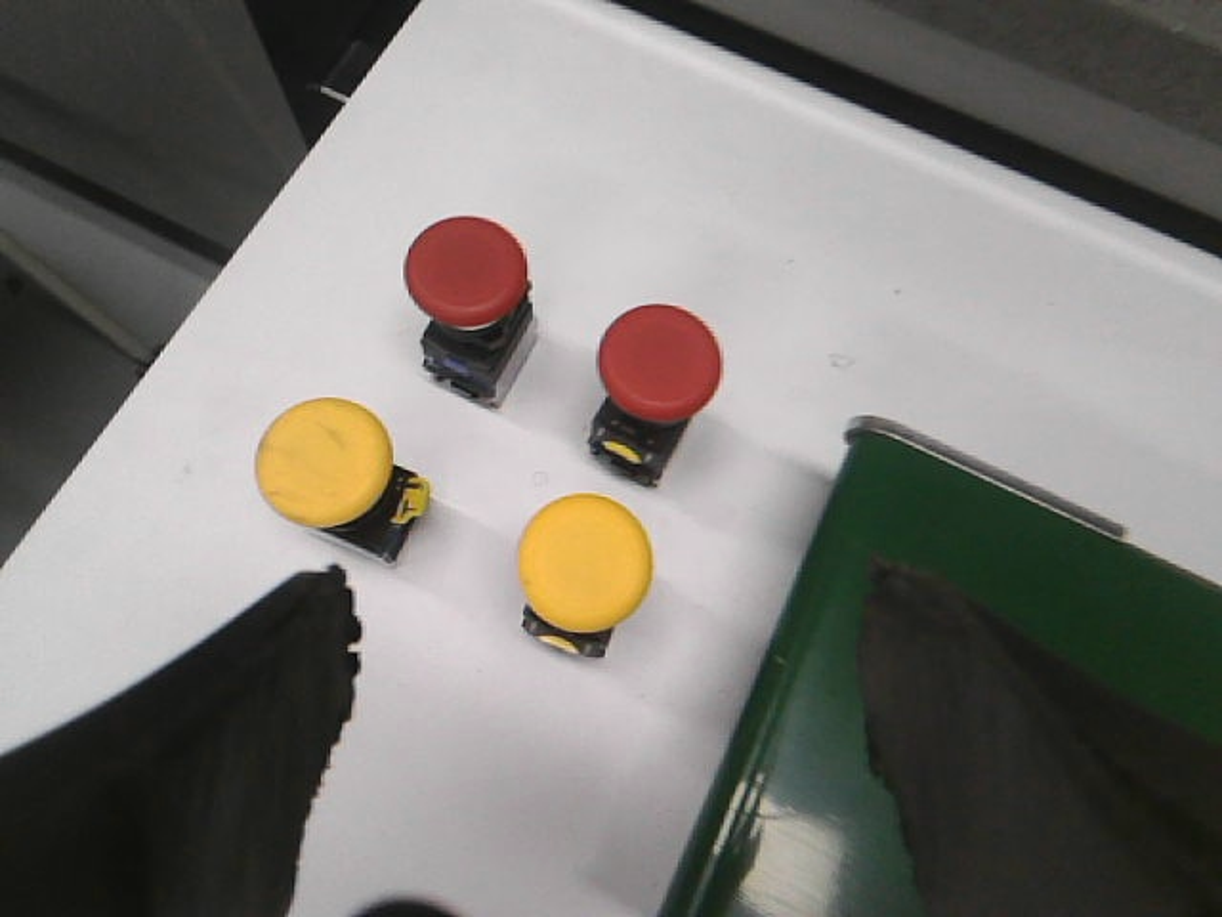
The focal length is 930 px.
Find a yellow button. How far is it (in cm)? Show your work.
Pixel: (583, 553)
Edge pixels: (586, 493), (586, 631)
Apparent size = 631 - 493 = 138 px
Physical size ≈ 3.8 cm
Depth = focal length * physical size / apparent size = 930 * 3.8 / 138 = 25.6 cm
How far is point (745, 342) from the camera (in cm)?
36.5
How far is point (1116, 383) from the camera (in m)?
0.37
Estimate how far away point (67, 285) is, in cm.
94.3
